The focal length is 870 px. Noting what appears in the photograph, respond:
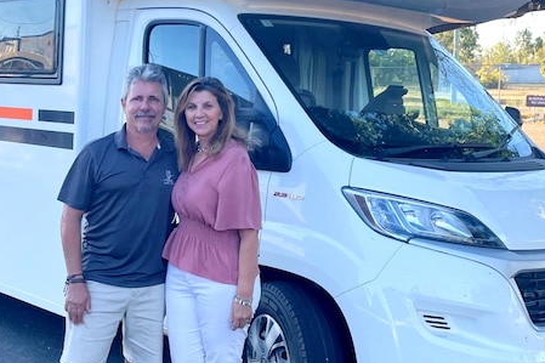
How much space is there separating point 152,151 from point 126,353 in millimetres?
954

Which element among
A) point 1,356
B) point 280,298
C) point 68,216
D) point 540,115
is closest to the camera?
point 68,216

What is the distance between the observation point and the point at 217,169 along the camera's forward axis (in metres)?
3.66

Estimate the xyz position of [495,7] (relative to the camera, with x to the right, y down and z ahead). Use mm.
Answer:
(1387, -1086, 5582)

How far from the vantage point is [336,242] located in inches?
161

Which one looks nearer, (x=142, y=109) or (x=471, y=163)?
(x=142, y=109)

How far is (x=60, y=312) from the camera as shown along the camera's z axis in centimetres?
513

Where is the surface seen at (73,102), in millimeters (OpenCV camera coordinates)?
(-1199, -476, 5148)

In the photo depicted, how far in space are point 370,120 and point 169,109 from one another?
1.07 metres

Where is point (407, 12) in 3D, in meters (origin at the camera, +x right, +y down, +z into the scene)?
(0.82, -1.03, 5.39)

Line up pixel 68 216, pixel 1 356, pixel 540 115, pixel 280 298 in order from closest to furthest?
pixel 68 216 → pixel 280 298 → pixel 1 356 → pixel 540 115

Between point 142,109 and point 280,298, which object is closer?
point 142,109

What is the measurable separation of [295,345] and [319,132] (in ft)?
3.39

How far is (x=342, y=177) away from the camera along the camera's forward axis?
4.10 metres

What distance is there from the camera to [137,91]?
3682mm

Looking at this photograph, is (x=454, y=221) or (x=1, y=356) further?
(x=1, y=356)

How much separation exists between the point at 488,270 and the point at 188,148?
1.39 m

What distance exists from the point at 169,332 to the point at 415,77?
225 centimetres

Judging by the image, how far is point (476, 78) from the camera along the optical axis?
5.70 m

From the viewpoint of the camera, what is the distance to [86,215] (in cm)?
374

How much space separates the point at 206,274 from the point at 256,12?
5.29ft

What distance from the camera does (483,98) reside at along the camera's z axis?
5380mm

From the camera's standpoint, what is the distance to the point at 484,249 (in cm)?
390
